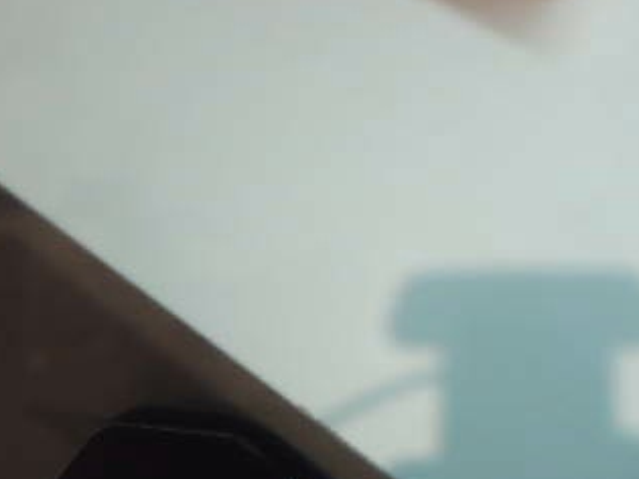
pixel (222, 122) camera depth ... 35.6 centimeters
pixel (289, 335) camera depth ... 33.3 centimeters
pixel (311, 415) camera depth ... 32.5 centimeters
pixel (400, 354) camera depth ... 32.2 centimeters
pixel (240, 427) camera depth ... 102.4 centimeters
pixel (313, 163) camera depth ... 34.4 centimeters
